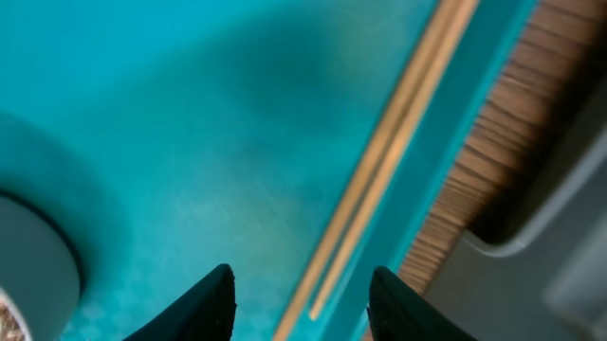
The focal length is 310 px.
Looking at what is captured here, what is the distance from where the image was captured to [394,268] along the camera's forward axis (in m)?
0.155

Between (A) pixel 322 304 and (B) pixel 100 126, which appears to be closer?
(B) pixel 100 126

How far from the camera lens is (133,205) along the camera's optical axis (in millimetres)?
159

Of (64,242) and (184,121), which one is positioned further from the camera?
(64,242)

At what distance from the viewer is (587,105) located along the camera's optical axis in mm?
140

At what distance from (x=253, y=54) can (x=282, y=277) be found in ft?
0.386

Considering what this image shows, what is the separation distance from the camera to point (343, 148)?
0.149 meters

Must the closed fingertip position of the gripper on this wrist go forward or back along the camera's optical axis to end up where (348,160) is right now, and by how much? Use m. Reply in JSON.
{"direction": "forward", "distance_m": 0.056}

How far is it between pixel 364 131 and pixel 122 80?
11.4 cm

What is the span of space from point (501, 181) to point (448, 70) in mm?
66

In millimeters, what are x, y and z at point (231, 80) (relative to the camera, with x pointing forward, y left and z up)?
(139, 31, 40)

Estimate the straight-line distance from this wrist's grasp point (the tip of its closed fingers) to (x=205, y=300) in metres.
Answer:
0.033

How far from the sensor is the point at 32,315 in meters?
0.129

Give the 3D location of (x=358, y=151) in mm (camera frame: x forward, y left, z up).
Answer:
(150, -28, 9)

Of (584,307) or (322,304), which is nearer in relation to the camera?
(584,307)

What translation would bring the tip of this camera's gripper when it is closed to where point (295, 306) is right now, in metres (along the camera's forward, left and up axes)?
(0.082, 0.003, -0.044)

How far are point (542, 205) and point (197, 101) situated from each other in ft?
0.512

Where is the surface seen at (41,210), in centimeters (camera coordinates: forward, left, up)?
(16.1, 13.7, -2.2)

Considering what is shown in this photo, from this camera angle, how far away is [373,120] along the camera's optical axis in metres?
0.145

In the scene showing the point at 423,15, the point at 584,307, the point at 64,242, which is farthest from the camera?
the point at 64,242

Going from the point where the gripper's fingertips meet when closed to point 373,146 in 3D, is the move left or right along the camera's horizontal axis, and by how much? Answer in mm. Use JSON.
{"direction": "right", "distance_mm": 35}

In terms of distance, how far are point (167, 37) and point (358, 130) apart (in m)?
0.095

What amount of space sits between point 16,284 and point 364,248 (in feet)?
0.512

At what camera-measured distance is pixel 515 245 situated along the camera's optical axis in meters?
0.132

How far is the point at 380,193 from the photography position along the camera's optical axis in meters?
0.152

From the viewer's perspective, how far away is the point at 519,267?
12.8 centimetres

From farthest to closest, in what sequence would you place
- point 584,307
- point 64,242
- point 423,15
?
point 64,242 > point 423,15 > point 584,307
